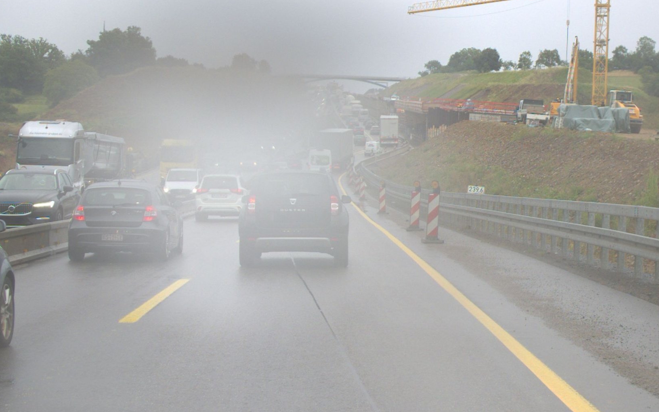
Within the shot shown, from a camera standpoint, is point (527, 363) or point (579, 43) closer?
point (579, 43)

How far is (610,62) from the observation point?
9.16 metres

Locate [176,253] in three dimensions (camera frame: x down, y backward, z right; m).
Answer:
(0.81, -23.64, -2.60)

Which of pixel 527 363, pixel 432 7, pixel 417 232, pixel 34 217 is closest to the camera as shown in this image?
pixel 527 363

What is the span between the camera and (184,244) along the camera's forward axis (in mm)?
23311

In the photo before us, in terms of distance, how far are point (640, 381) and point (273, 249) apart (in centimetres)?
1319

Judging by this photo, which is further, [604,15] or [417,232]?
[417,232]

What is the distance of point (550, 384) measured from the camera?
919 centimetres

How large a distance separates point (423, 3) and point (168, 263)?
19.5 m

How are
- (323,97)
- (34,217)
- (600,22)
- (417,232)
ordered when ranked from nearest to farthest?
(600,22)
(323,97)
(34,217)
(417,232)

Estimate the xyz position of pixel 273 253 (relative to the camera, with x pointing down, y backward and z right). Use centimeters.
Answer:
(76, -2196, -88)

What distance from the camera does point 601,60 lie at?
30.3 feet

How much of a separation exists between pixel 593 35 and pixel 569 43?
0.55 ft

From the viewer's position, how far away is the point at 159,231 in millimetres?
23210

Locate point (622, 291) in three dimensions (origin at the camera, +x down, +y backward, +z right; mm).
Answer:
(568, -9241, 1957)

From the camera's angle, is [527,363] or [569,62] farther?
[527,363]

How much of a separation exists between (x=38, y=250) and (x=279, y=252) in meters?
4.23

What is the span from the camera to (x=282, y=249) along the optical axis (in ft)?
72.8

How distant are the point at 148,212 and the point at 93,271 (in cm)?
134

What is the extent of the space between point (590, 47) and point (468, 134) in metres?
32.0

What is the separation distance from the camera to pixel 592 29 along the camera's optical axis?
9161 mm

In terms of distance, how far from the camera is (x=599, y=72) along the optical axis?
9.15m

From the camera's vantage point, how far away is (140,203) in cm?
2329
